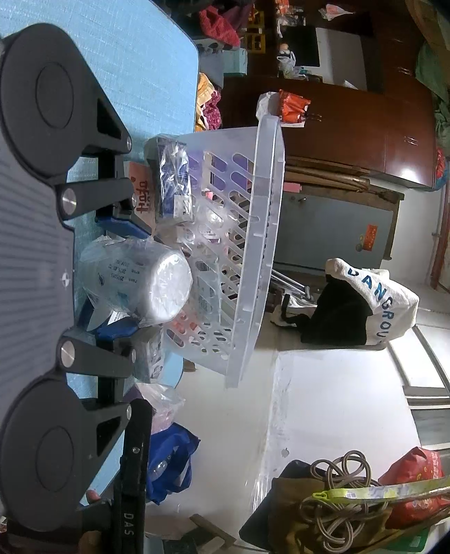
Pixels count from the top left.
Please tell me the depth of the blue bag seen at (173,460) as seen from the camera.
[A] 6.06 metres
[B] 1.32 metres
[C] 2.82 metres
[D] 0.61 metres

[D] 0.61 metres

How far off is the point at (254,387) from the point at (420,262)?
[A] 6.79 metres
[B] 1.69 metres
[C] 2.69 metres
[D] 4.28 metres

[C] 2.69 metres

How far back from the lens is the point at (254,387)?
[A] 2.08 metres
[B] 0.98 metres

[B] 0.98 metres

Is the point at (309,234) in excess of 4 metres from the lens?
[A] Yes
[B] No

[B] No

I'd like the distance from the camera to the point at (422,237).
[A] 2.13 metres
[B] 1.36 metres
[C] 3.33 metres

[A] 2.13 metres

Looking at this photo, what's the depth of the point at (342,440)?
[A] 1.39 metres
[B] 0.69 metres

[B] 0.69 metres

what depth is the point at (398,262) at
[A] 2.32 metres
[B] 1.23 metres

[A] 2.32 metres

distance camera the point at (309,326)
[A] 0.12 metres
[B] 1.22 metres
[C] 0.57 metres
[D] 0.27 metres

[B] 1.22 metres

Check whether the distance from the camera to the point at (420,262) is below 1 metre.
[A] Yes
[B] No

[B] No

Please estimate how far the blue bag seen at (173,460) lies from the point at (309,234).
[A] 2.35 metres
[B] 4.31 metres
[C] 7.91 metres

[A] 2.35 metres

